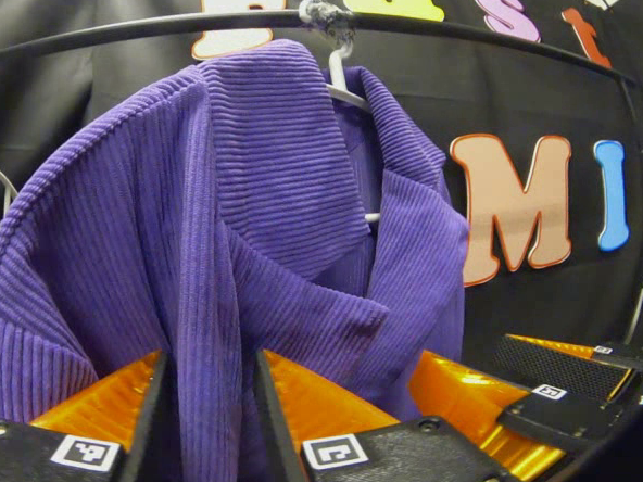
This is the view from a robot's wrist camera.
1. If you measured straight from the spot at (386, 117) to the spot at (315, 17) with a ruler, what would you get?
~4.1 inches
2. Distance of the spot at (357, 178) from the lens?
~9.4 inches
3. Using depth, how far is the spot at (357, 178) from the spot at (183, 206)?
~6.0 inches
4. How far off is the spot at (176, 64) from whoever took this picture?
~22.9 inches
